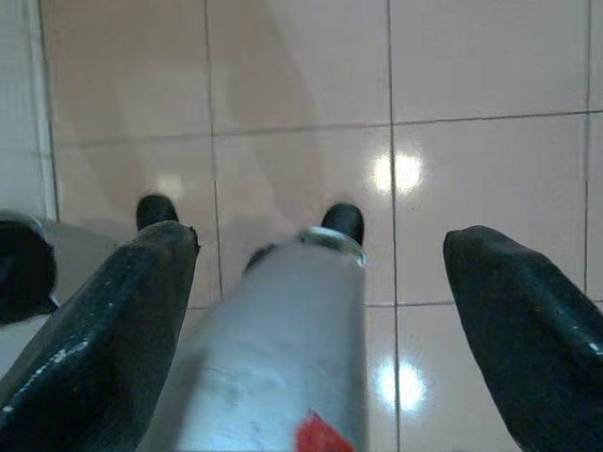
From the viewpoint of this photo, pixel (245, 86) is 63.3 cm away.
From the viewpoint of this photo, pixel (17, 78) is 62.8 cm away.
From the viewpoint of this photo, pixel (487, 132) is 61.0 cm away.
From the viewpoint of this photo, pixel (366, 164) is 62.7 cm away.
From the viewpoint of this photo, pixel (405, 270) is 63.9 cm away.
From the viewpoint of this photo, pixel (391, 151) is 62.6 cm away.
